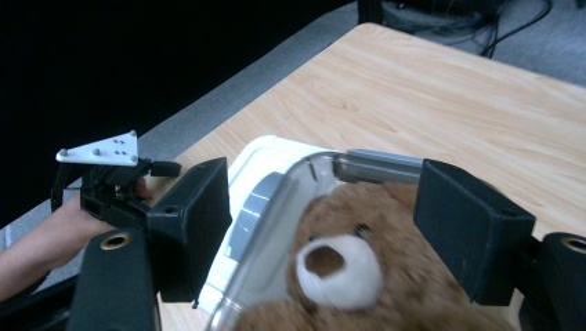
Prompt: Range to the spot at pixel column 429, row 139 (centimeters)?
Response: I'd estimate 39.0 centimeters.

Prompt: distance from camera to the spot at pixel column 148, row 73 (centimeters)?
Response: Approximately 120.4 centimeters.

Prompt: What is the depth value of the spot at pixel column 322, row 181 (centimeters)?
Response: Close to 26.5 centimeters.

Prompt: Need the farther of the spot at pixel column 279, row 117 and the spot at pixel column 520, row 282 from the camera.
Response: I think the spot at pixel column 279, row 117.

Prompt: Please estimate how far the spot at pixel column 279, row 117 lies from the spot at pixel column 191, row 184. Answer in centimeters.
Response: Roughly 41.0 centimeters.

